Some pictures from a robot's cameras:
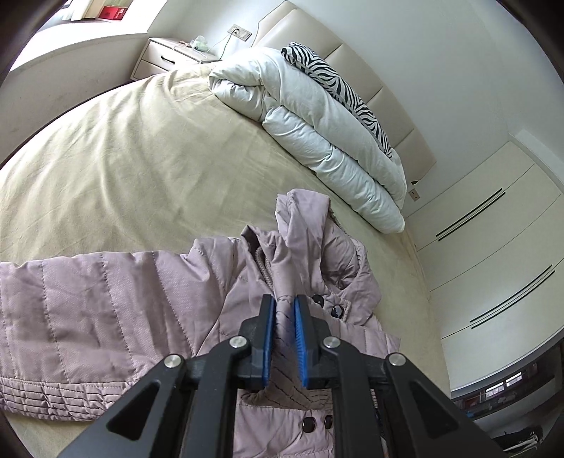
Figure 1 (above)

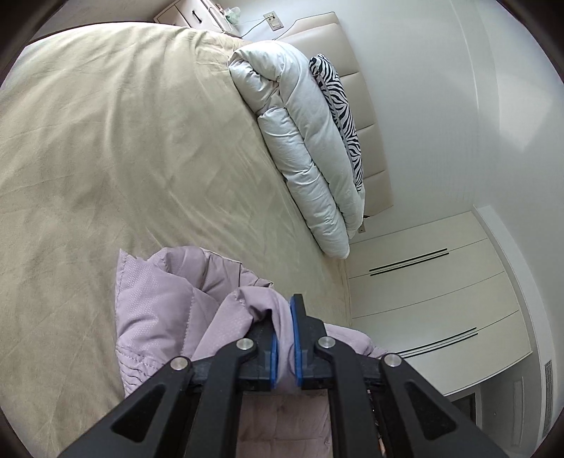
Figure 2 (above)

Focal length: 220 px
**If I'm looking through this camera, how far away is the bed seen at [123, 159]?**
about 6.6 inches

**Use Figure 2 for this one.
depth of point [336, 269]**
about 49.0 inches

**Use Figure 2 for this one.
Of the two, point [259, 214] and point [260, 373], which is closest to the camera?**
point [260, 373]

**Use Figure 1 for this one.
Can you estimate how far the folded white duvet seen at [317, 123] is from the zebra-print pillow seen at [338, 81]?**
about 7.2 inches

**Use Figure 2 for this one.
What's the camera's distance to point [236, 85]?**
about 20.4 inches

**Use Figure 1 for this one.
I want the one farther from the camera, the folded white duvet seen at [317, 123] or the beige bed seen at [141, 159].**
the folded white duvet

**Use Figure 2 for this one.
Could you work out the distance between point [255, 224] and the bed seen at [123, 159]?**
about 12.4 inches

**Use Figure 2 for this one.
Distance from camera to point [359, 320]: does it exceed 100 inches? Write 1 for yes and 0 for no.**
0

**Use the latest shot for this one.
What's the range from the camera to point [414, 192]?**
about 76.2 inches

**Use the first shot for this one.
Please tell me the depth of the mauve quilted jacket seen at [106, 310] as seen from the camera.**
about 5.5 inches

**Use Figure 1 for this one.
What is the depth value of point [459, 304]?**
about 53.7 inches

